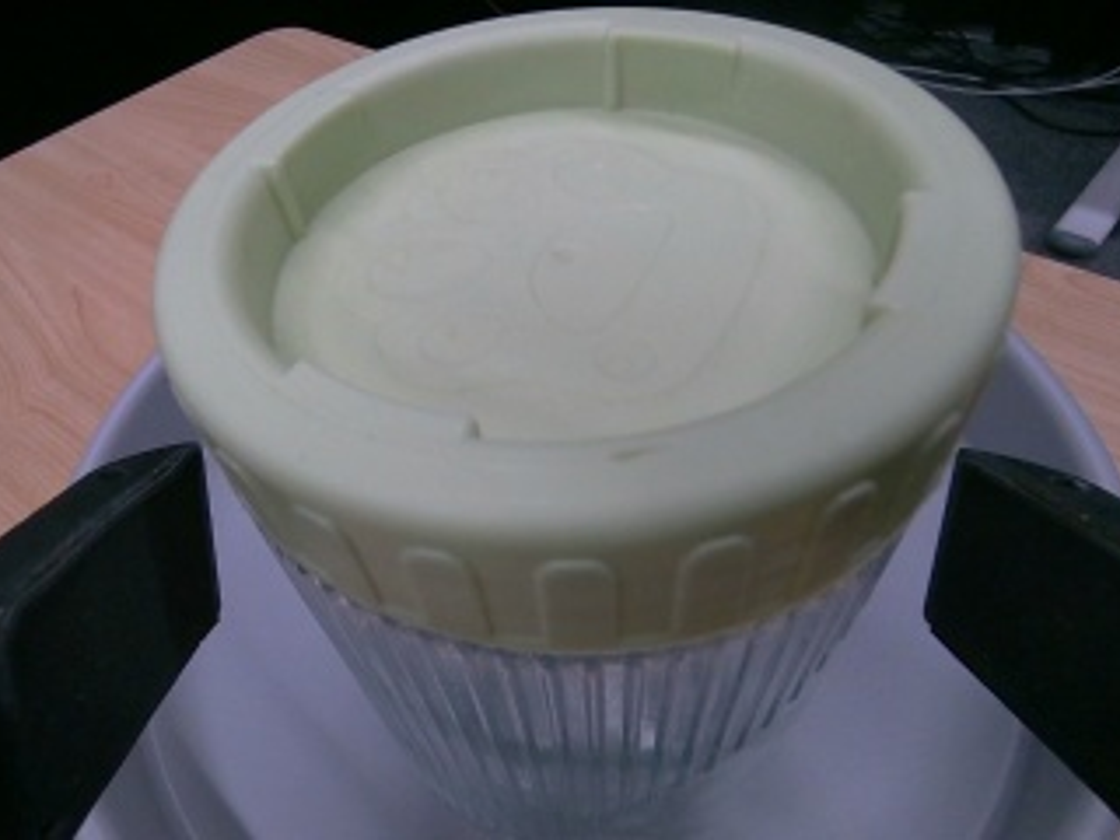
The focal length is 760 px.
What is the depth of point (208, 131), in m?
0.419
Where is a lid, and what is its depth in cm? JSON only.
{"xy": [589, 271], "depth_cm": 7.8}
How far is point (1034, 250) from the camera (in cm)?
115.8
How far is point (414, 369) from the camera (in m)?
0.072
